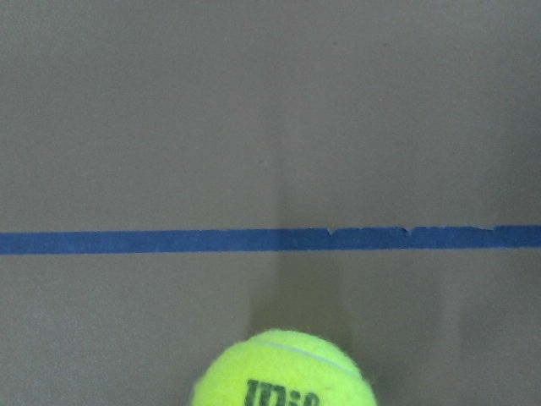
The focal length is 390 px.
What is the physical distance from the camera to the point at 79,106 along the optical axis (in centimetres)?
16.9

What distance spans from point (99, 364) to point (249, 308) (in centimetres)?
7.4

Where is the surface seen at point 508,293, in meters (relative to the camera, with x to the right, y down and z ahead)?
(0.102, 0.038, 0.167)

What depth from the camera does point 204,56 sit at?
16.5 cm

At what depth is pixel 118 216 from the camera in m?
0.172

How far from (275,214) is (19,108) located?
120mm

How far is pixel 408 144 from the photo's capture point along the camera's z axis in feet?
0.539

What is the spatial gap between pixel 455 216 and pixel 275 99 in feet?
0.298

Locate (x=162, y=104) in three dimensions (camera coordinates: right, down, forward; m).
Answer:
(-0.046, -0.043, 0.167)

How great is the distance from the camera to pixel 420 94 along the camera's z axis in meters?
0.162

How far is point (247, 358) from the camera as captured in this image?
129mm

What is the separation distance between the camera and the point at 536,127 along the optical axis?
0.531 feet

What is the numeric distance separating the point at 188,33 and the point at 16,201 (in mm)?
106

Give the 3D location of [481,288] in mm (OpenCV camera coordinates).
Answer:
(90, 36, 167)

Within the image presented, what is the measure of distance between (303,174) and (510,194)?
8.7 cm

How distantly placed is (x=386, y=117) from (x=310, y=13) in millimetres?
53

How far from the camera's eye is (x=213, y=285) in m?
0.172

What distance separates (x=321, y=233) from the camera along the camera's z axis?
16.8 centimetres
